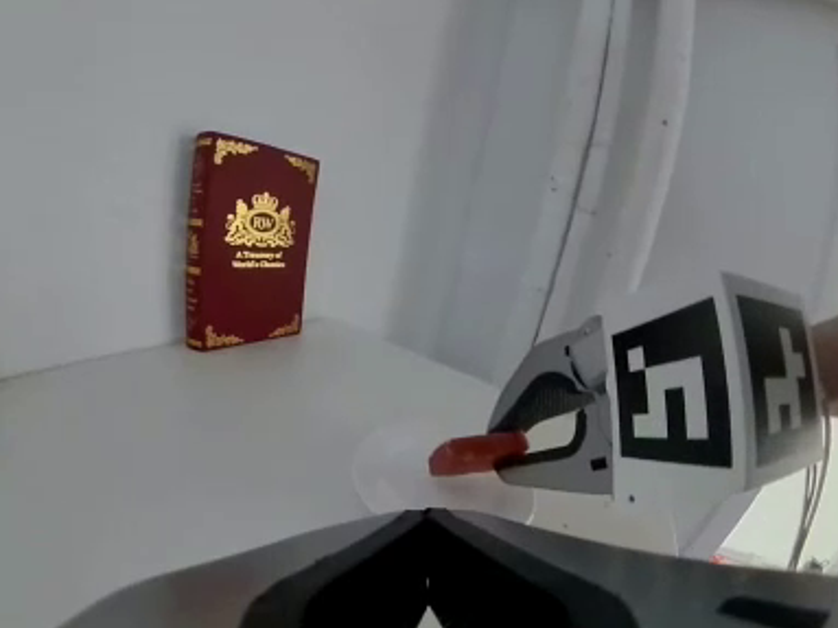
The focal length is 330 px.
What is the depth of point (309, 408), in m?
0.331
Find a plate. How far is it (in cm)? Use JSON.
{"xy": [392, 473], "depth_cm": 25.7}
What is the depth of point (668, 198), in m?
0.668
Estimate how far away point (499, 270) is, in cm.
93.7
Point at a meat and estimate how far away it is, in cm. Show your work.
Pixel: (475, 454)
Endpoints: (427, 461), (526, 448)
Span in pixels = sqrt((526 - 427)**2 + (461 - 448)**2) = 100 px
Physical span ~ 7.1 cm
Depth = focal length * physical span / span in pixels = 330 * 7.1 / 100 = 23.4 cm
